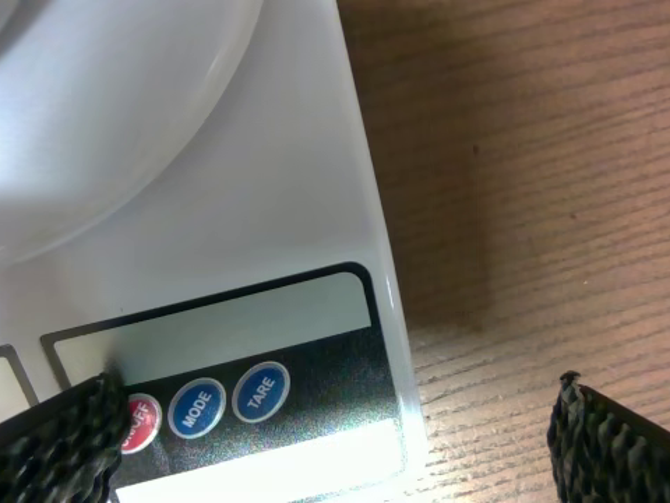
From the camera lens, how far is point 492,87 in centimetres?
11.5

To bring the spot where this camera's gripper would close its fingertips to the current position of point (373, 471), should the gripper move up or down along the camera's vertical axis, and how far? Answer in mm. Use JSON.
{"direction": "down", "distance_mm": 18}

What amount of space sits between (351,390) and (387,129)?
0.064 m

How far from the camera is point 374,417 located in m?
0.103

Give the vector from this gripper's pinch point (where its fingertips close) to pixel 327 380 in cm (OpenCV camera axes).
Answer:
(-0.3, -0.5, 0.4)

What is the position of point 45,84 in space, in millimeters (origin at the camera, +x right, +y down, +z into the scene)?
(-44, -26, 70)

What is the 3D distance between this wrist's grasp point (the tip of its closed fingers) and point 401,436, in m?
0.020

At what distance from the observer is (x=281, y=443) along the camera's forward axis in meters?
0.102

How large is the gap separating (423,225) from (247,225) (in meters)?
0.048

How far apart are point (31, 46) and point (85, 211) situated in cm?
2.7

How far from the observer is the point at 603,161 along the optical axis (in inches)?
4.71

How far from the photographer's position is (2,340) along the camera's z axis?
0.090m

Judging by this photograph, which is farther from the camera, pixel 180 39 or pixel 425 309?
pixel 425 309

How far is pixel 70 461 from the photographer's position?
8.3cm

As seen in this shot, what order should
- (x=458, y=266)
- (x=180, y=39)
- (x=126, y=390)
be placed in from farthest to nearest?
(x=458, y=266) → (x=126, y=390) → (x=180, y=39)

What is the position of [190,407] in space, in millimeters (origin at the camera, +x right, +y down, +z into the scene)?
(-31, 33, 98)

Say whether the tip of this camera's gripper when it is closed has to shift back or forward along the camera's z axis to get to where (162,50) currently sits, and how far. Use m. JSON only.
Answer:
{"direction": "back", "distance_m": 0.021}

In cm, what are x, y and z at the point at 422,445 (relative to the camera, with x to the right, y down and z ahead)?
(2.1, 4.6, 10.6)

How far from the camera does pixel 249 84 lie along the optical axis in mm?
87

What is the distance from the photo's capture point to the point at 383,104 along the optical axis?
113 millimetres

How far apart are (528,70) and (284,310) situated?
8.7 cm

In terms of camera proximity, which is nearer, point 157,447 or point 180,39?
point 180,39

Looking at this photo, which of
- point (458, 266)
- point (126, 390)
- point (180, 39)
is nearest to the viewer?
point (180, 39)

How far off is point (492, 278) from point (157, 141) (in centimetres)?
8.8

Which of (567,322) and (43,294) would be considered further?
(567,322)

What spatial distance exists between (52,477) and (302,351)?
0.162 ft

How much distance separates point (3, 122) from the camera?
0.229ft
